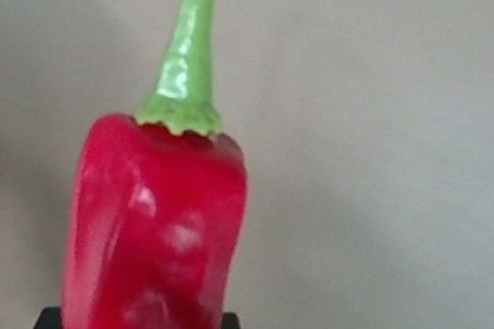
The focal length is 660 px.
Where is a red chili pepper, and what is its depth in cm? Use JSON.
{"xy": [159, 203], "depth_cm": 12.0}
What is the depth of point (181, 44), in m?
0.138
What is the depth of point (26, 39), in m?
0.241
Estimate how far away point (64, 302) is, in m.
0.136
